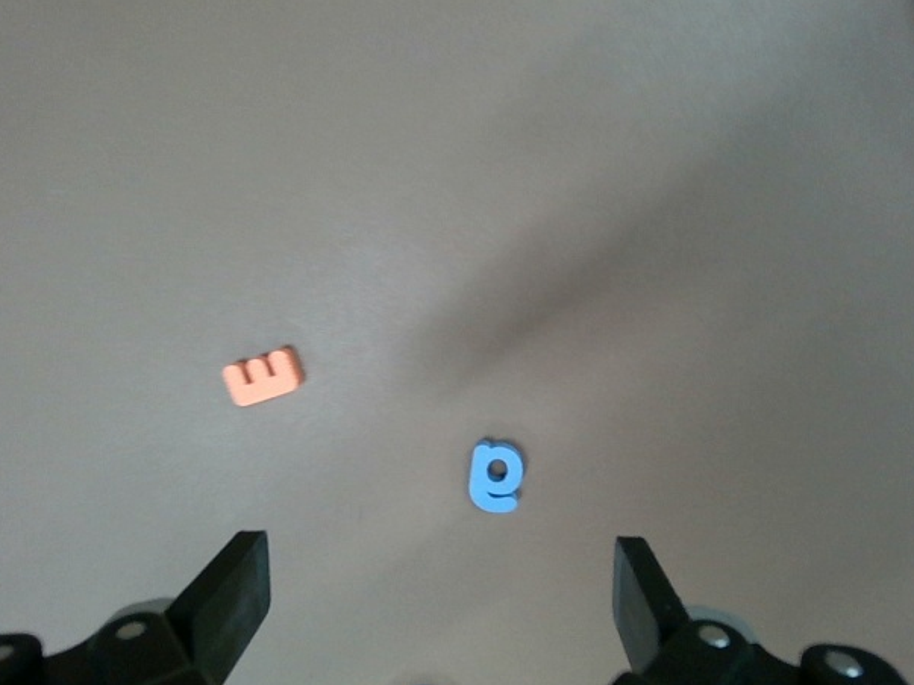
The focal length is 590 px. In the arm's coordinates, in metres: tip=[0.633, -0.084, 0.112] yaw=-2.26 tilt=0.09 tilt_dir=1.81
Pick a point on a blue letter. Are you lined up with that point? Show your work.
Blue letter: at (497, 478)
Going straight down, the gripper lands at: (470, 435)
Gap right in the picture: about 0.013 m
Gap up in the picture: about -0.020 m
Picture right, in the arm's axes = (cos(yaw), sin(yaw)) = (cos(-2.26), sin(-2.26)) = (-0.636, -0.772)
Picture up, in the arm's axes = (-sin(yaw), cos(yaw)) = (0.772, -0.636)
Move = gap right * picture right + gap up * picture up = 0.013 * (-0.636, -0.772) + (-0.020) * (0.772, -0.636) = (-0.024, 0.003) m
Goal = tip + move = (0.633, -0.084) + (-0.024, 0.003) = (0.609, -0.081) m
Length of the move = sqrt((-0.024)^2 + 0.003^2) = 0.024 m
Lined up (within 0.02 m)? 0.024 >= 0.02, so no
